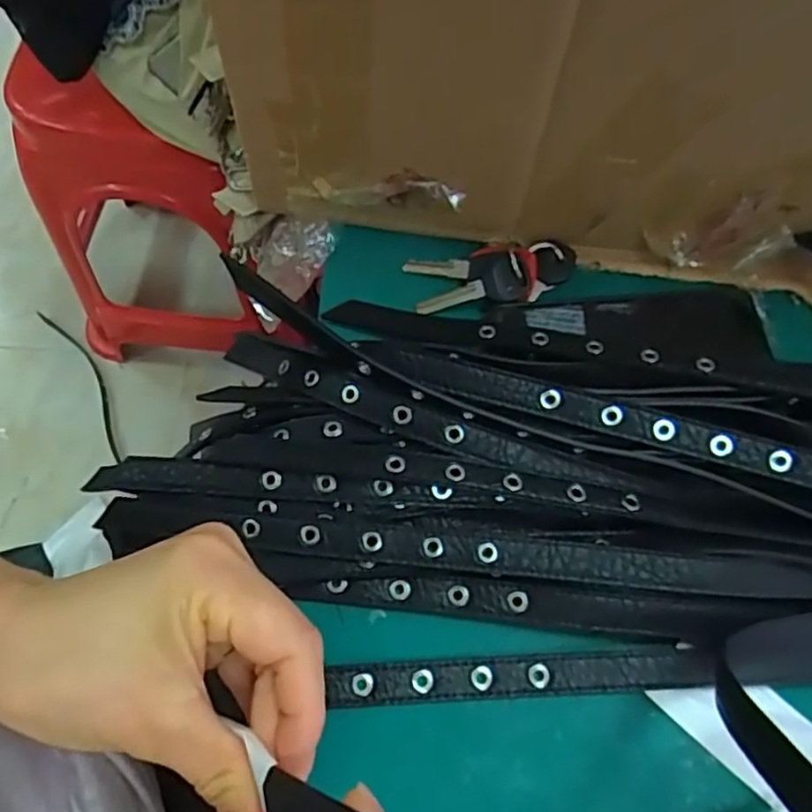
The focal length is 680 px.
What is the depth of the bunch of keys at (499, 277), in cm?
41.8
